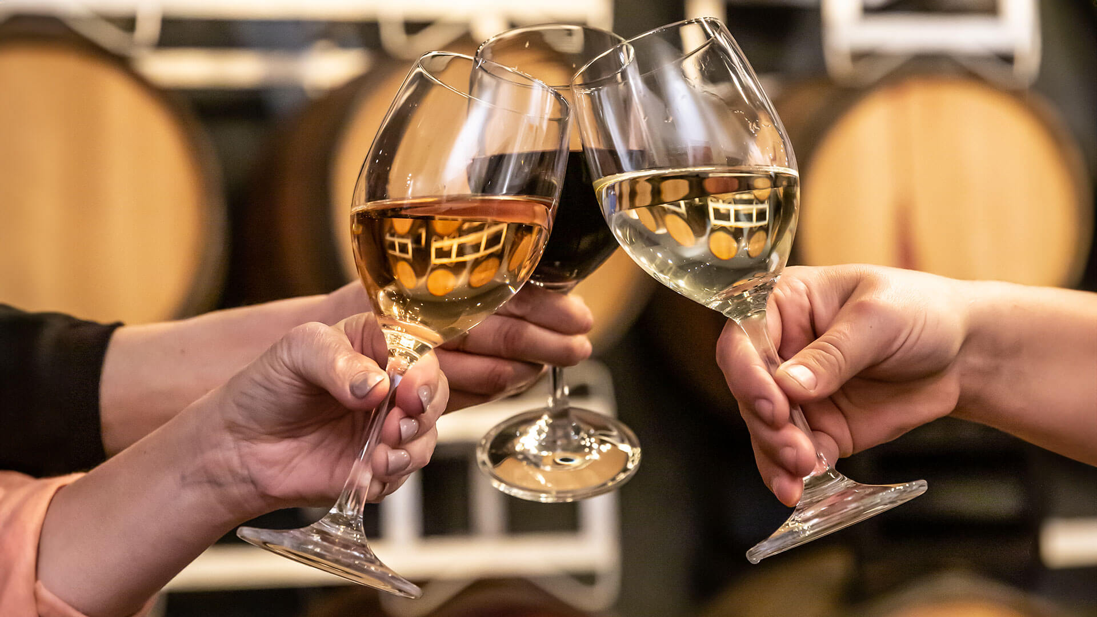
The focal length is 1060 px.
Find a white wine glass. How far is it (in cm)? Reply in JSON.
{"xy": [708, 207], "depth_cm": 42.1}
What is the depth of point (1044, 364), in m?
0.56
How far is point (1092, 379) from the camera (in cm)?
55.5
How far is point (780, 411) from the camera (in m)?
0.44
